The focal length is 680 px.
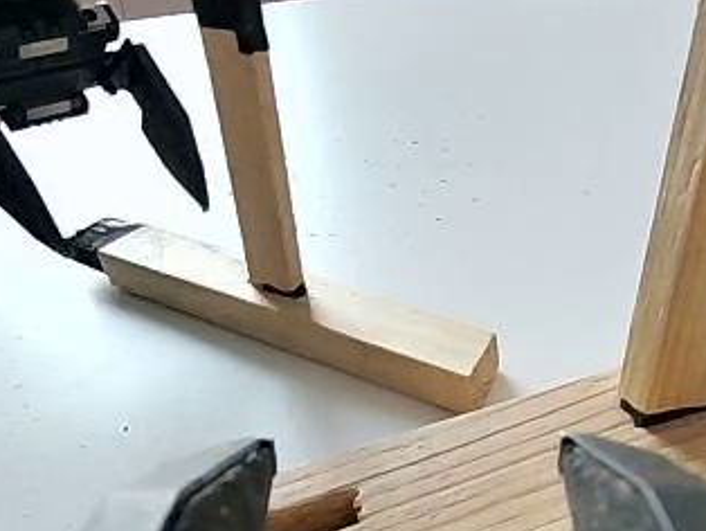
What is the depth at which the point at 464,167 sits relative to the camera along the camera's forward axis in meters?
0.436

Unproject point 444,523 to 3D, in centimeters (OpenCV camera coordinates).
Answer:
(2.5, 7.3, 18.4)

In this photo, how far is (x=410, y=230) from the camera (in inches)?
15.03

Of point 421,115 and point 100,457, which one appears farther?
point 421,115

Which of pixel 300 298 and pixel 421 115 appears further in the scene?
pixel 421 115

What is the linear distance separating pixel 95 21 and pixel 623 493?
1.011 ft

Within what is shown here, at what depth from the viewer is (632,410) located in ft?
0.687

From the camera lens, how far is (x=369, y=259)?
36.2 cm

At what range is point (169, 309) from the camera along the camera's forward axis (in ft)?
1.149

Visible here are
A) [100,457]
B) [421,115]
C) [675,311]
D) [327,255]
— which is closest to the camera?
[675,311]

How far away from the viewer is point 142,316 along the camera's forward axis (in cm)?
34.9

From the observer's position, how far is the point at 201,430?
27.3 cm

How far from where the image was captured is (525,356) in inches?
11.06

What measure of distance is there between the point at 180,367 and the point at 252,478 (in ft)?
0.743

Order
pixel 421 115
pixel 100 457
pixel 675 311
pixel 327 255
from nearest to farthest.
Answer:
1. pixel 675 311
2. pixel 100 457
3. pixel 327 255
4. pixel 421 115

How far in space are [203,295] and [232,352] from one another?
0.032m

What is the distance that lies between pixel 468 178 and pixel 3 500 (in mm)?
291

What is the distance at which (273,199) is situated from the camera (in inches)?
11.59

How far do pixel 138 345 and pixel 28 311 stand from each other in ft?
0.240

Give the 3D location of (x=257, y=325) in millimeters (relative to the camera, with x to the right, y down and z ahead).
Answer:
(-43, 27, 315)

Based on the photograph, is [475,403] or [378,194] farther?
[378,194]

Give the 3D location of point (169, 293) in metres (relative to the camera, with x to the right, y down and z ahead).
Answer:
(-0.087, 0.015, 0.346)

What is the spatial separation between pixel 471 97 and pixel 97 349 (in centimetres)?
32.1
